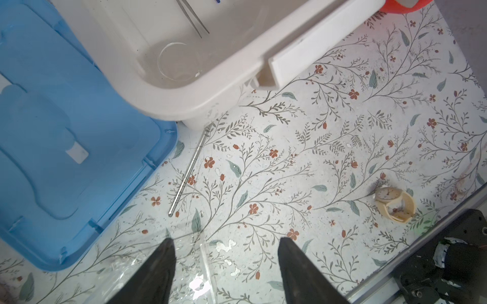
If motion from the blue lid located at (82, 149)'s position to the beige wristwatch located at (389, 195)'s position continued one more equal step, would it end up to the right or left of the beige wristwatch located at (389, 195)? Answer: right
To place a cup beside the blue lid located at (82, 149) on the side away from the beige wristwatch located at (389, 195), should it go right or left of the blue lid located at (82, 149) in the image? Answer: left
